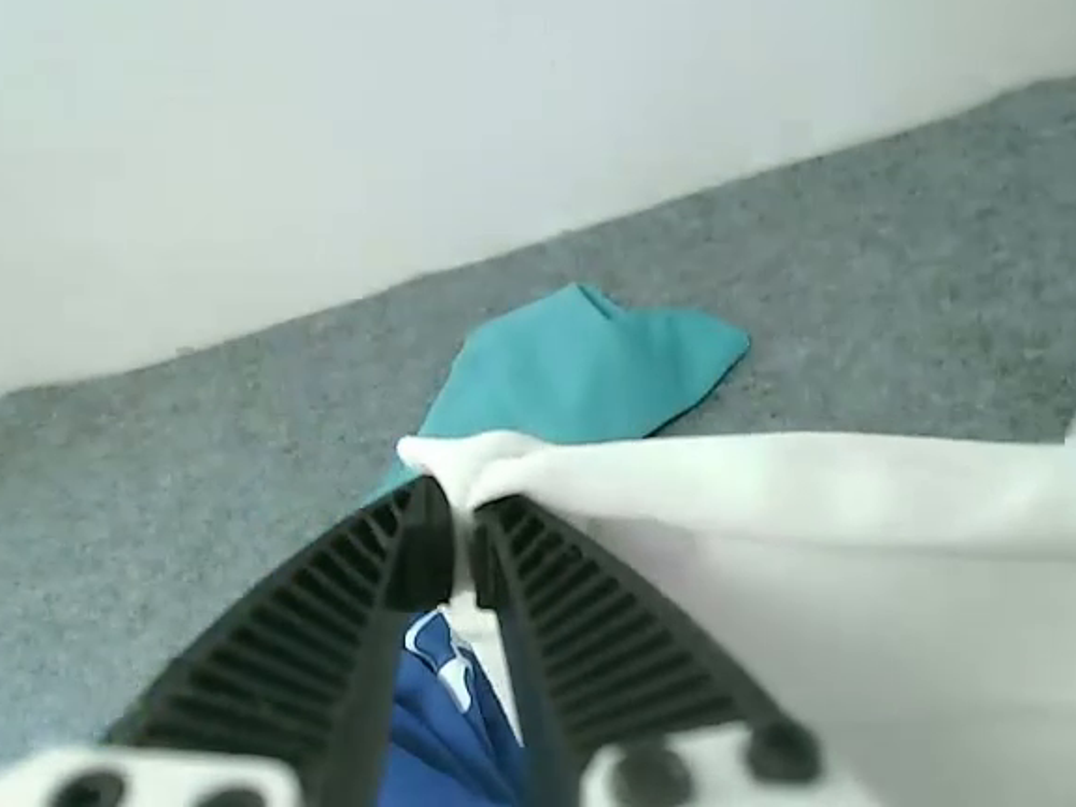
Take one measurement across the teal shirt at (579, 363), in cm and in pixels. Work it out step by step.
Actual span ≈ 15.2 cm
Edge pixels: (454, 358), (730, 370)
Span in pixels = √((730 − 454)² + (370 − 358)²) = 276 px
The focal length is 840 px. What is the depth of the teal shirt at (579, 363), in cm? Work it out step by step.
Depth = focal length × actual span ÷ span in pixels = 840 × 15.2 ÷ 276 = 46.3 cm
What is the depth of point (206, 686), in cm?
8.7
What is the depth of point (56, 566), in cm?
52.0
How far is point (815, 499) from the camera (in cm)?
14.9
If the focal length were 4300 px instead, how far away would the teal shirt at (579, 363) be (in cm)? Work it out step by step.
Depth = focal length × actual span ÷ span in pixels = 4300 × 15.2 ÷ 276 = 236.8 cm
